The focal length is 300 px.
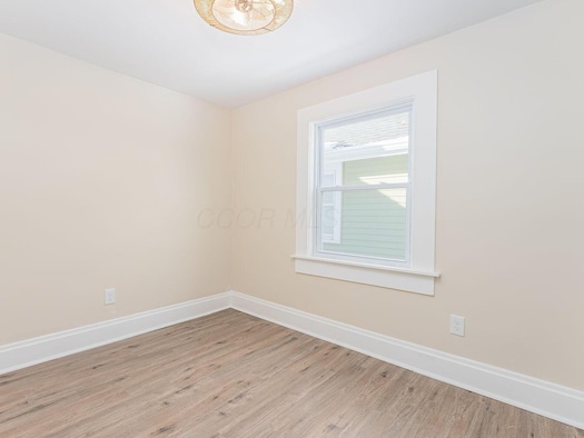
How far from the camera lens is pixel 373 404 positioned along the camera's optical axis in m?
1.87

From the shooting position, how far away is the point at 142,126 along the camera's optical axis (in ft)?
8.95

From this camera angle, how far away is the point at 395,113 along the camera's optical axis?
2.51 m

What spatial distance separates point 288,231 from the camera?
3087 mm

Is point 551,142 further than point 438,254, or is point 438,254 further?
point 438,254

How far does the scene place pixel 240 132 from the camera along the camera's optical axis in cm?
349

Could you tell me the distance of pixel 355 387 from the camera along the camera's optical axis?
2034 mm

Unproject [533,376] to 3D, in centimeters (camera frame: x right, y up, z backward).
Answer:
(139, -91, -189)

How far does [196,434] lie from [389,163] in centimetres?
227

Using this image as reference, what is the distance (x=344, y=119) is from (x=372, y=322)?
1.75 m

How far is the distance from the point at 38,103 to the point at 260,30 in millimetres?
1760

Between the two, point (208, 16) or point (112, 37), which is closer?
point (208, 16)

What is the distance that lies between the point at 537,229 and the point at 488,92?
89cm

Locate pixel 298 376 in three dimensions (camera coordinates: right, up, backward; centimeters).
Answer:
(4, -110, -214)

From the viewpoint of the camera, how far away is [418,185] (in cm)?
229

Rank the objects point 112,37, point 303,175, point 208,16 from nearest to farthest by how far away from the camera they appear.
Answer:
point 208,16 → point 112,37 → point 303,175

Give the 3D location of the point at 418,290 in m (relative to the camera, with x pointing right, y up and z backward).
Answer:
(0.91, -0.52, -2.29)

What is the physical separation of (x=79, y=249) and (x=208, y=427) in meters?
1.73

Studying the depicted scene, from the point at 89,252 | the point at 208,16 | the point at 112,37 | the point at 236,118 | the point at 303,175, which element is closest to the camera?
the point at 208,16

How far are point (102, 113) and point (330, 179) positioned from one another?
2102 mm

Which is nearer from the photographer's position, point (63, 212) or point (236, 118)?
point (63, 212)

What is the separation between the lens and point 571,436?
5.51 feet

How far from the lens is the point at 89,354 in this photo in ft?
7.49
